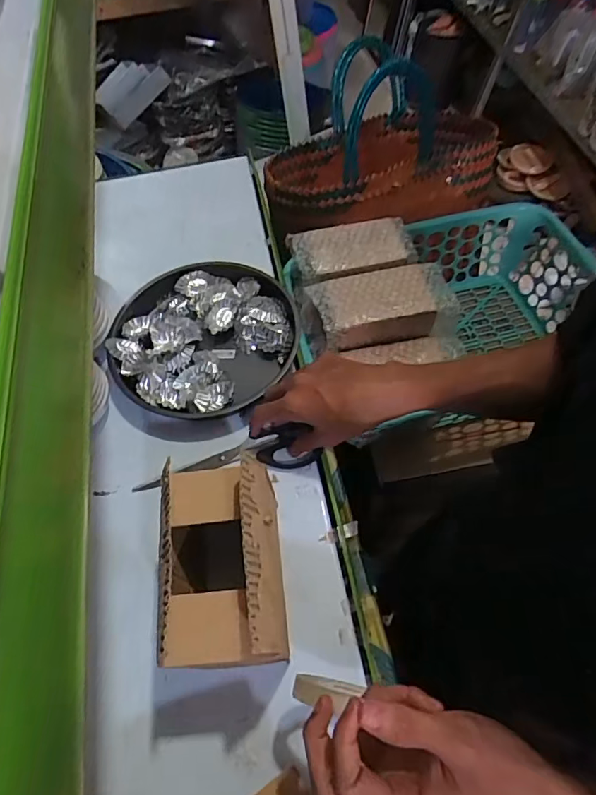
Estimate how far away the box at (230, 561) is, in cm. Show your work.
Endpoints: (211, 469), (225, 666)
Actual size ≈ 15.5 cm
Size in the image = √((225 - 211)² + (666 - 469)²) = 197 px
Focal length ≈ 480 px
Distance from the camera = focal length · actual size / size in the image = 480 · 15.5 / 197 = 37.8 cm
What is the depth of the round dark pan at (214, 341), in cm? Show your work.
Endpoints: (107, 340), (298, 340)
Actual size ≈ 22.4 cm
Size in the image = 298 - 107 = 191 px
Distance from the camera = focal length · actual size / size in the image = 480 · 22.4 / 191 = 56.3 cm
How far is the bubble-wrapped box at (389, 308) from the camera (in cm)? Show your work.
Endpoints: (301, 321), (455, 297)
Actual size ≈ 20.5 cm
Size in the image = √((455 - 301)² + (321 - 297)²) = 156 px
Distance from the camera = focal length · actual size / size in the image = 480 · 20.5 / 156 = 63.1 cm
